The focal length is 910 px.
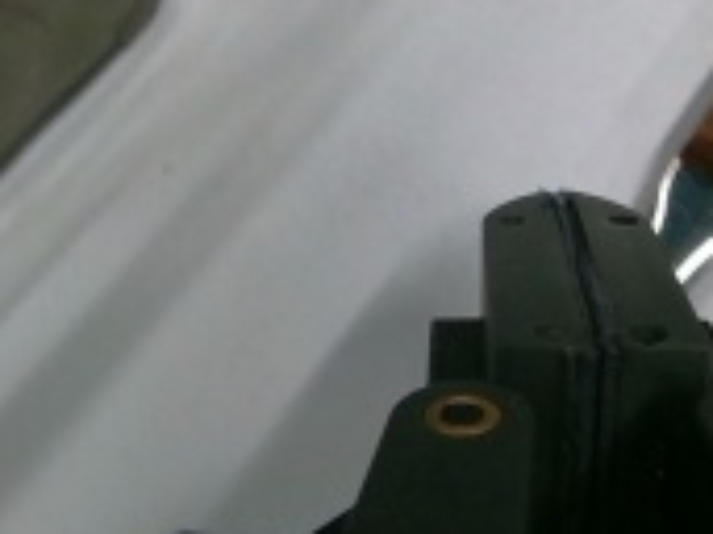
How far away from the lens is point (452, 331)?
86mm

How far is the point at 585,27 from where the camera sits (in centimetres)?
13.1

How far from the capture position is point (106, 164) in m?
0.131

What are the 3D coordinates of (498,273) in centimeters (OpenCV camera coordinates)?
(1.4, 0.1, 8.5)

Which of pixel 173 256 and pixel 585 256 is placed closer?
pixel 585 256

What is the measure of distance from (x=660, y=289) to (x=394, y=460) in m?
0.031

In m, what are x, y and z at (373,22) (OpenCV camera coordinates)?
(0.003, -0.037, 0.134)

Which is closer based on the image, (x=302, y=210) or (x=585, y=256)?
(x=585, y=256)

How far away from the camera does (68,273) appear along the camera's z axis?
12.6cm

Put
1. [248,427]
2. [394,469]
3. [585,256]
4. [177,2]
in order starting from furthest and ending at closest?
[177,2] → [248,427] → [585,256] → [394,469]

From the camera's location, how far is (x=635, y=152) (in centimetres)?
12.3

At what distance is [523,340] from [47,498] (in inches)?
2.71

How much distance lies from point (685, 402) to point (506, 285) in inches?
0.75

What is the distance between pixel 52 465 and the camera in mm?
118

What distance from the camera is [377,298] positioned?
12.0 cm

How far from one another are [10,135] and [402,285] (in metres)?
0.057

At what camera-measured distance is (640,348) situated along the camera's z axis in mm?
73

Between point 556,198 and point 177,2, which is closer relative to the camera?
point 556,198

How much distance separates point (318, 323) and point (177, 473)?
0.025 m

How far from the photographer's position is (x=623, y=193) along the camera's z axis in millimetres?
122

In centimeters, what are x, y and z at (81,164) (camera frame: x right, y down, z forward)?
(-3.8, -1.4, 13.1)

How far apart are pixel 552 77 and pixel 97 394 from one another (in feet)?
0.247

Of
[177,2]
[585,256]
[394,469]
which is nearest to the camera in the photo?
[394,469]
